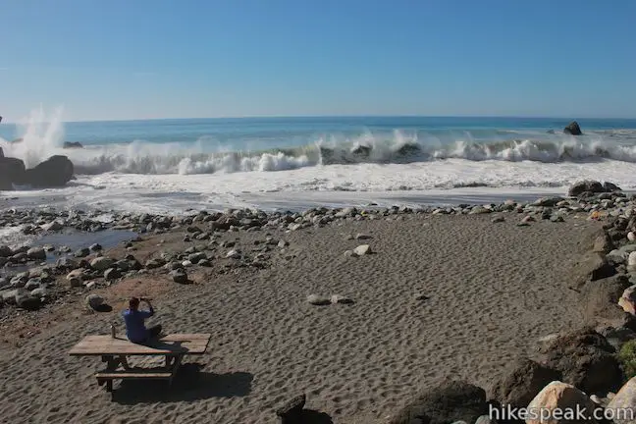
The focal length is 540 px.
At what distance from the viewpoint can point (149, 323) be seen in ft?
27.2

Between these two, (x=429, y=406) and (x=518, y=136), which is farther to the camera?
(x=518, y=136)

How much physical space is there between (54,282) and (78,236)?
4976 mm

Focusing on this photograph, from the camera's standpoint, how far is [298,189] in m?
24.0

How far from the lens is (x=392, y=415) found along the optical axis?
5.20 metres

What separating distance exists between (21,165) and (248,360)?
2442cm

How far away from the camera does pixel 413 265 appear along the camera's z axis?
10547 millimetres

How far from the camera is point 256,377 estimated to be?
6312mm

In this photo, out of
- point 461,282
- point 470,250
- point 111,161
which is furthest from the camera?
point 111,161

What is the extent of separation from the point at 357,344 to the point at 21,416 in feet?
12.9

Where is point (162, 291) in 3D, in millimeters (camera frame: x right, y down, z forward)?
(-2902, 1474, 10047)

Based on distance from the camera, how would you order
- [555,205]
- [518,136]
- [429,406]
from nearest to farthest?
[429,406] → [555,205] → [518,136]

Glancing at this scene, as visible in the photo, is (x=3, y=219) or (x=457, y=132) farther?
(x=457, y=132)

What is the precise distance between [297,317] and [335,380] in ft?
7.12

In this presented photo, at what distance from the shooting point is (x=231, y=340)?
7.46 meters

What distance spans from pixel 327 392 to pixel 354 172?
23.4 meters

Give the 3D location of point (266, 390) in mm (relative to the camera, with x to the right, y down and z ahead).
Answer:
(-573, 1982, 5992)

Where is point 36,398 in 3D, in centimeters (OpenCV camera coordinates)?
(-319, 212, 611)

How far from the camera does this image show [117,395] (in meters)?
6.06

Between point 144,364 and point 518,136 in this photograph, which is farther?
point 518,136

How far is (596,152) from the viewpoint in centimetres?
3547

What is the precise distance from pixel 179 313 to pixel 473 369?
15.5 feet

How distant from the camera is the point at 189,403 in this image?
5793mm
